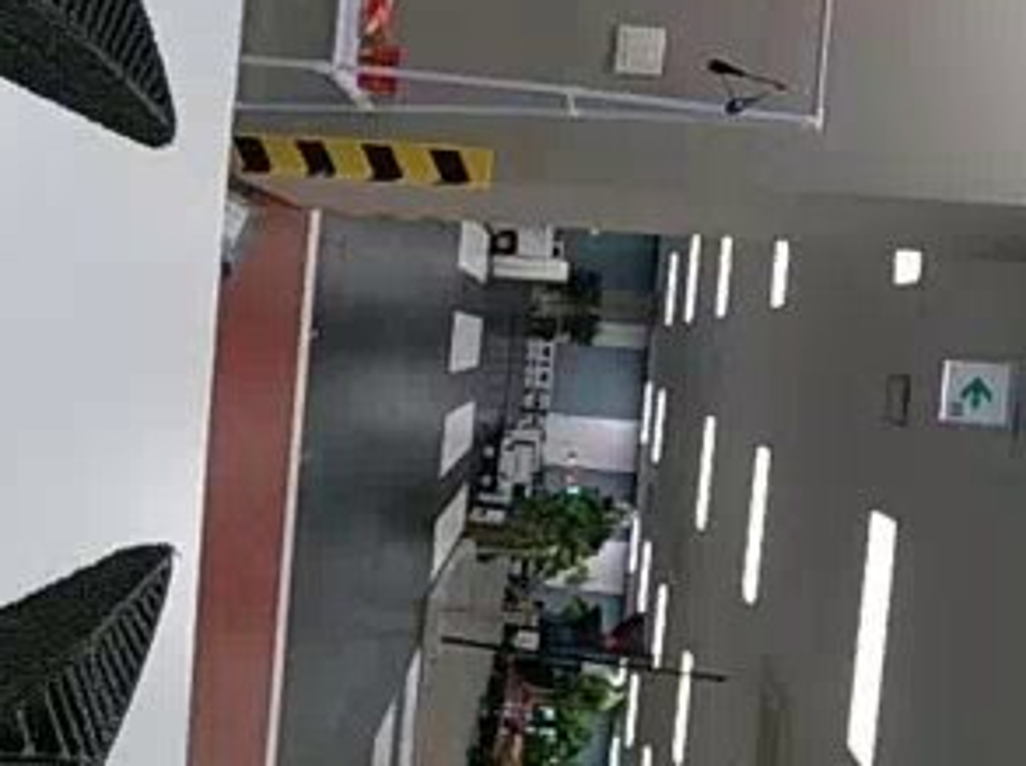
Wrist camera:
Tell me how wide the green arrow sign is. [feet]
About 0.8 feet.

